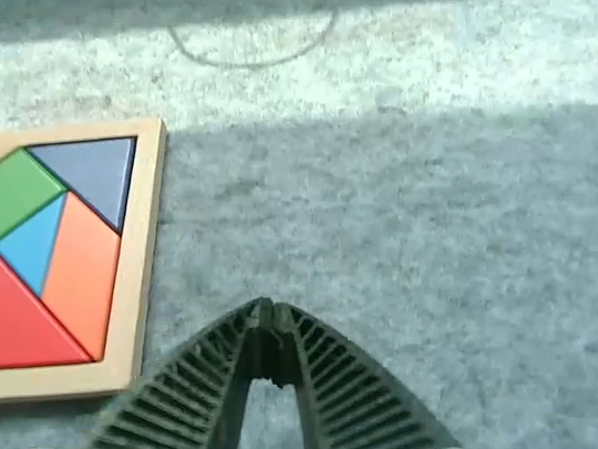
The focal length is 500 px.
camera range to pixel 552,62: 23.4 centimetres.
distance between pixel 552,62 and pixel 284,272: 16.3 centimetres.
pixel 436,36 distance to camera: 25.0 centimetres.
